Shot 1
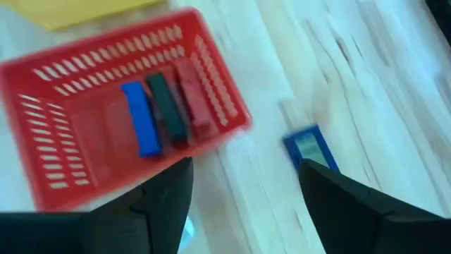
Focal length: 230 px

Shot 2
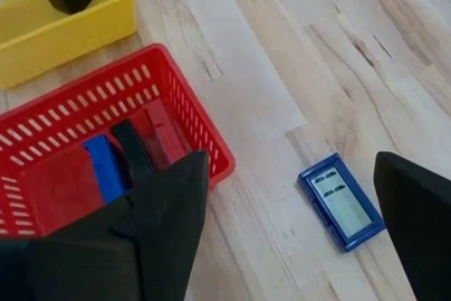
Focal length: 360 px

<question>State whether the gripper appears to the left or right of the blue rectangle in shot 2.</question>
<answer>left</answer>
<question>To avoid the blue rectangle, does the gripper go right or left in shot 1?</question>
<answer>right</answer>
